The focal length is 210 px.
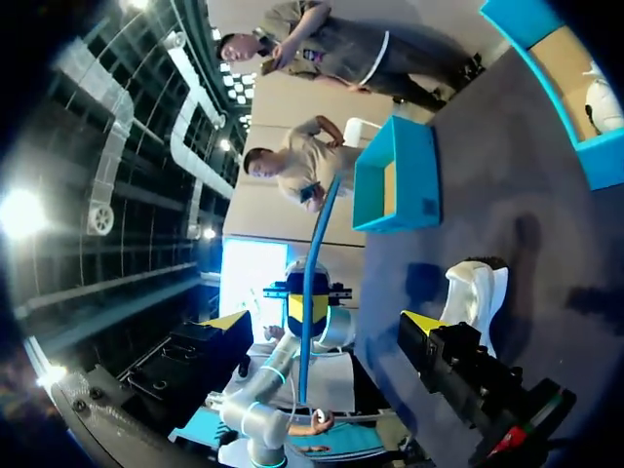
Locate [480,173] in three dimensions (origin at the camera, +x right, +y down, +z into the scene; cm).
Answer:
(33.3, -14.4, 33.4)

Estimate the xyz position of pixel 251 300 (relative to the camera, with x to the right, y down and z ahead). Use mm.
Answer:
(-720, 587, 1828)

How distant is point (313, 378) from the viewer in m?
0.86

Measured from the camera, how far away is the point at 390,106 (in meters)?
2.30

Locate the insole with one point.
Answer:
[310,293]

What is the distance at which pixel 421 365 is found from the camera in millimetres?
79

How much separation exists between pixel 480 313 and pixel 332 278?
1969 millimetres

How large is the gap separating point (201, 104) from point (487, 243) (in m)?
5.85

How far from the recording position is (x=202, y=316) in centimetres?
522.1

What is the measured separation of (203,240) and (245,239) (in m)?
4.59

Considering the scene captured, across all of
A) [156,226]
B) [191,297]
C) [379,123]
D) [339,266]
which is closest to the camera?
[339,266]

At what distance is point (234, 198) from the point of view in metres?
2.11

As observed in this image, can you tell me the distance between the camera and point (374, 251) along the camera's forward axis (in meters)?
0.92

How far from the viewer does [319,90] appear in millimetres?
2096

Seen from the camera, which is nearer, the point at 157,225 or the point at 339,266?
the point at 339,266

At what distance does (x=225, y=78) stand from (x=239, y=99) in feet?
2.64

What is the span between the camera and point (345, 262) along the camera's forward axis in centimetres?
216.5

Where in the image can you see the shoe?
(475, 293)

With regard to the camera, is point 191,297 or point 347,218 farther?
point 191,297
